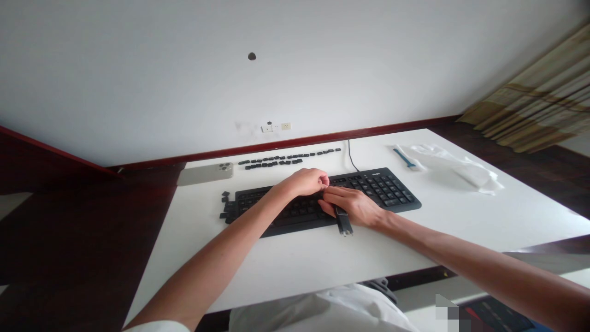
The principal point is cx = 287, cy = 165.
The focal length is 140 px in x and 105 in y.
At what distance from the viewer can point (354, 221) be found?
0.271 m

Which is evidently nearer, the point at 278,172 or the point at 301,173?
the point at 301,173

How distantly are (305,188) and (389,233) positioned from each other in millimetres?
192

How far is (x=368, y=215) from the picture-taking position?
10.55 inches

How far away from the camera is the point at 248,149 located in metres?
1.409

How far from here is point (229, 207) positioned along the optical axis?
0.353 meters

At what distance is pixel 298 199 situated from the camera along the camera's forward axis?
0.343m

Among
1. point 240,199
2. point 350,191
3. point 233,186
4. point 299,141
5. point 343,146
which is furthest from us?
point 299,141

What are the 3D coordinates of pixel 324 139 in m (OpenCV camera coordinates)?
(0.378, -0.345, 1.452)

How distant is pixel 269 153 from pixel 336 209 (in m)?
0.306

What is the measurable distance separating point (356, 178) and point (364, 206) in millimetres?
130

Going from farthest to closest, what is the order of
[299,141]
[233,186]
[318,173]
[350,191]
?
[299,141], [233,186], [318,173], [350,191]

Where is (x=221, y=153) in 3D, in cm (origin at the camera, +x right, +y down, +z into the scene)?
(-65.8, -15.5, 141.9)

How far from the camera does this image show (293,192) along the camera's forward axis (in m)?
0.262

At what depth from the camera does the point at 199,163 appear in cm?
48.2

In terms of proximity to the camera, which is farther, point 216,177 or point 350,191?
point 216,177

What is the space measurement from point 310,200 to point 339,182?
0.104 meters

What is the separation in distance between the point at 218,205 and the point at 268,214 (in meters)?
0.183

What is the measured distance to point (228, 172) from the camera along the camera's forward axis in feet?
1.451

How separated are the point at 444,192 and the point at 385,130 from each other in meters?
1.485

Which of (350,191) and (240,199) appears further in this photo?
(240,199)

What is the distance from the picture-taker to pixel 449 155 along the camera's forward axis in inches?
16.67

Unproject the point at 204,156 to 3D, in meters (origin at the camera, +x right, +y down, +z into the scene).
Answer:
(-0.823, -0.118, 1.416)
